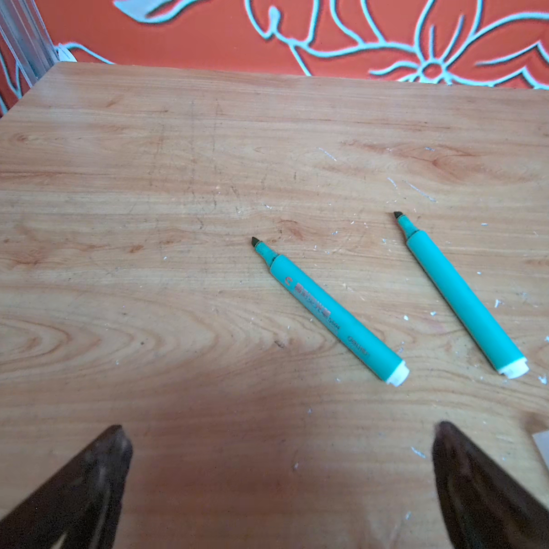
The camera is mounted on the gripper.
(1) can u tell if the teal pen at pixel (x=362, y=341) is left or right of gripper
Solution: right
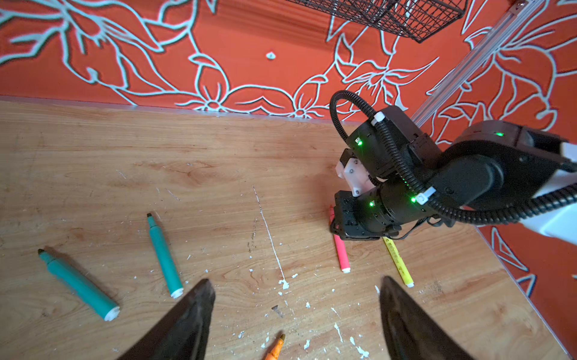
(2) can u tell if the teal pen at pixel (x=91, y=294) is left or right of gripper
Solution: left
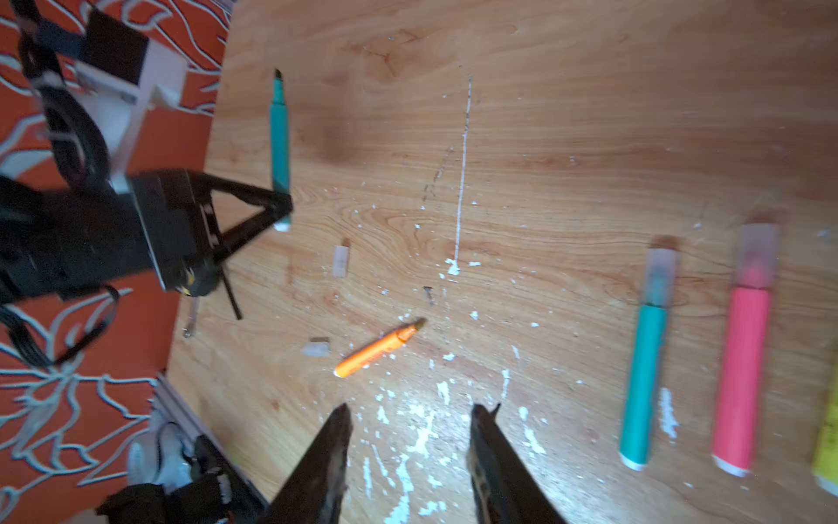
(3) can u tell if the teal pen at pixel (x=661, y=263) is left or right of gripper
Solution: right
